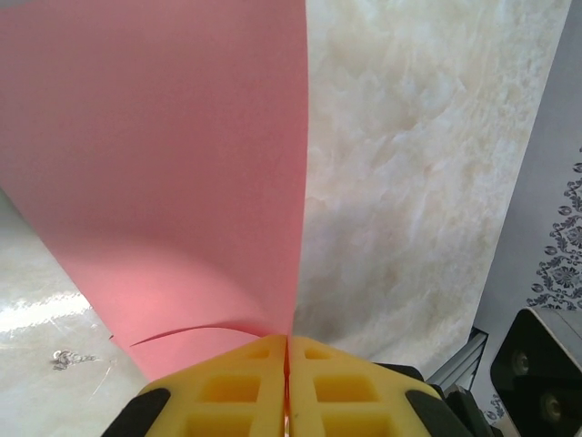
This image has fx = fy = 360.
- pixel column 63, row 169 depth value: 10.2 cm
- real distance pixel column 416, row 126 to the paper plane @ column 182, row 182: 17.0 cm
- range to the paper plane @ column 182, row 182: 12.8 cm
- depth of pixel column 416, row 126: 23.5 cm
